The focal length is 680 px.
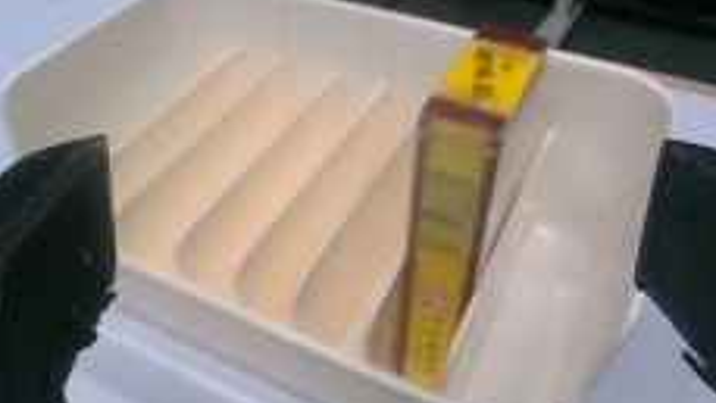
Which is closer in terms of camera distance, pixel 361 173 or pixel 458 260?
pixel 458 260

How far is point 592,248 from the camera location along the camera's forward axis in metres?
0.309

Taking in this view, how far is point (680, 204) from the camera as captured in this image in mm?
90

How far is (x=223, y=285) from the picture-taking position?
24.9 centimetres

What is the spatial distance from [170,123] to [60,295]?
0.743ft

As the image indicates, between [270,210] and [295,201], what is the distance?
0.084ft

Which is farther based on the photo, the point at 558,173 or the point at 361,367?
the point at 558,173

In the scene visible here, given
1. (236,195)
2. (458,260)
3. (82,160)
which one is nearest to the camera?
(82,160)

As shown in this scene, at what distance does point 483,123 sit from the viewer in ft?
0.601

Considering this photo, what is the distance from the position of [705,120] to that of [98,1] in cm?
42.5

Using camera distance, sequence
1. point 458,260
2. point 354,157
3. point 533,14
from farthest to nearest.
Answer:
point 533,14 > point 354,157 > point 458,260

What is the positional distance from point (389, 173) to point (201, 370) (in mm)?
107

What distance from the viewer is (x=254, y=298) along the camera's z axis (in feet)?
0.769

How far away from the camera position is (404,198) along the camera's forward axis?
0.902 feet

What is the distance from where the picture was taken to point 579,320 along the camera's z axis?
0.944 ft

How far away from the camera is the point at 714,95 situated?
431 millimetres

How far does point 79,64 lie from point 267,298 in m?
0.134

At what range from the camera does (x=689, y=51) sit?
5.640ft

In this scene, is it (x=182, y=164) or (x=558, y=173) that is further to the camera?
(x=558, y=173)

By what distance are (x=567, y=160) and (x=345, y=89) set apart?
10.3 cm

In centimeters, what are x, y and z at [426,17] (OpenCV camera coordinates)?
(18.6, -50.6, 184.5)

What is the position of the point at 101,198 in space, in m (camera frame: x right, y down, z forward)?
(-0.032, 0.000, 0.083)

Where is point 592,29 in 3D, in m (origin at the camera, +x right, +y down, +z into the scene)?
(0.613, -0.454, 1.801)
